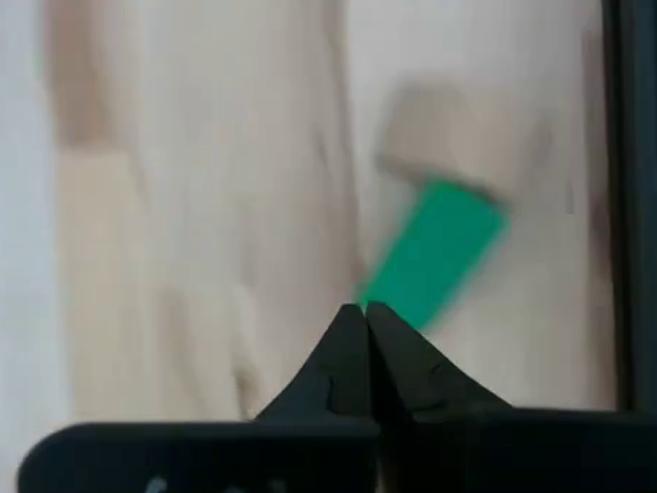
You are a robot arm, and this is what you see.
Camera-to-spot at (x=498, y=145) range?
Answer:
17.6 cm
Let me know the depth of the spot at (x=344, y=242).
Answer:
18.3 cm
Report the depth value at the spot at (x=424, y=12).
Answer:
17.6 cm
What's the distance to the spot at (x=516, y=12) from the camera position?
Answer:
17.3 cm
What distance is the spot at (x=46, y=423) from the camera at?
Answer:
20.0 cm
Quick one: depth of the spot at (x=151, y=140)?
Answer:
19.0 cm
